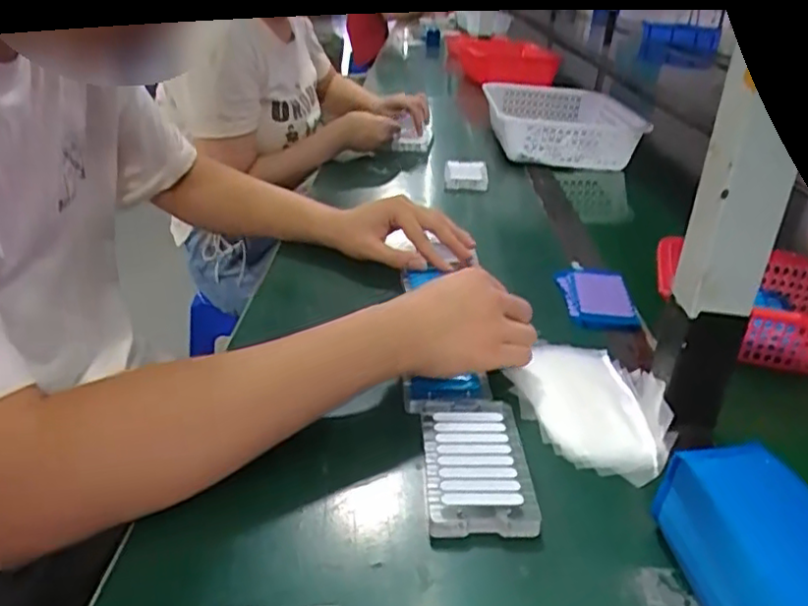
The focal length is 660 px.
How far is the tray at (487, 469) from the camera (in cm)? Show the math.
Opposite edges: (480, 400), (480, 534)
Real span ≈ 9.2 cm
Span in pixels = 534 - 400 = 134 px
Depth = focal length × real span / span in pixels = 660 × 9.2 / 134 = 45.3 cm
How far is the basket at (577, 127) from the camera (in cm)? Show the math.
Opposite edges: (488, 113), (653, 127)
Real span ≈ 32.2 cm
Span in pixels = √((653 - 488)² + (127 - 113)²) = 166 px
Depth = focal length × real span / span in pixels = 660 × 32.2 / 166 = 128.0 cm
